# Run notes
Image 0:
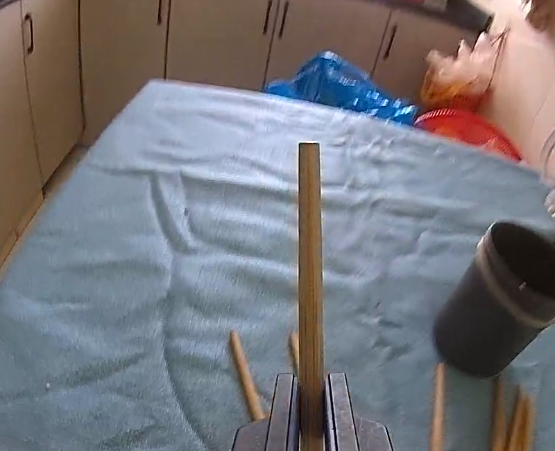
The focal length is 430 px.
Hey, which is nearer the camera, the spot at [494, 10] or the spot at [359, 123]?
Pretty sure it's the spot at [359, 123].
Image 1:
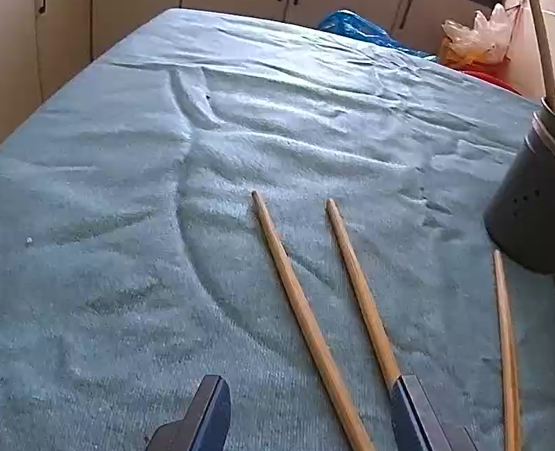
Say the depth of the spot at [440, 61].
Roughly 117.7 cm.
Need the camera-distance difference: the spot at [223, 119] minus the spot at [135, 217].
Approximately 9.3 cm.
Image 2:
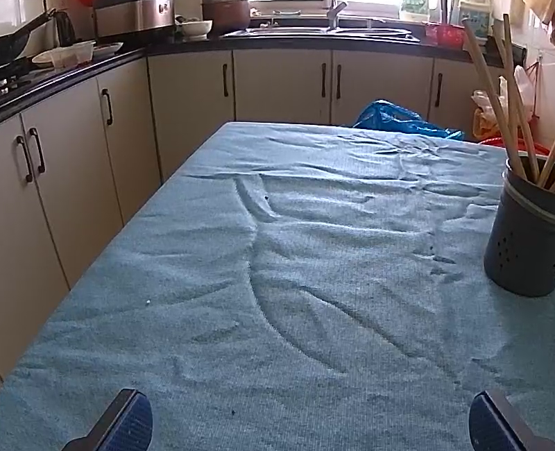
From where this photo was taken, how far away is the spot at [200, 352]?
About 27.6 cm.
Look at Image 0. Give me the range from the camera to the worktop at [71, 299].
Somewhere near 29.0 cm.
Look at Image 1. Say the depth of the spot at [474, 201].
30.0 cm.
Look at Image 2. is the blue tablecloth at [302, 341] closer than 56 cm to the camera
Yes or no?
Yes.
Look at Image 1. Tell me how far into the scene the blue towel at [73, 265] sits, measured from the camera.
19.4 cm from the camera.
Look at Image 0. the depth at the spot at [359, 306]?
33.1 cm, roughly.
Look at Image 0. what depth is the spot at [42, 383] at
About 23.5 cm.
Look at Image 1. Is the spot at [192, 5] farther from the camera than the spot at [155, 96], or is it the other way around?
The farther one is the spot at [192, 5].
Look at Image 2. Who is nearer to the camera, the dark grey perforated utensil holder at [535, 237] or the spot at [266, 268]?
I'd say the dark grey perforated utensil holder at [535, 237].
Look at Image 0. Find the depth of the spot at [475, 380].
The spot at [475, 380] sits about 29.2 cm away.
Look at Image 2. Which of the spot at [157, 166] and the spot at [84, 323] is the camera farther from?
Farther: the spot at [157, 166]
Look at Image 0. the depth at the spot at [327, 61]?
It's about 93.5 cm away.
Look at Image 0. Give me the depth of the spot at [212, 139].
About 48.2 cm from the camera.
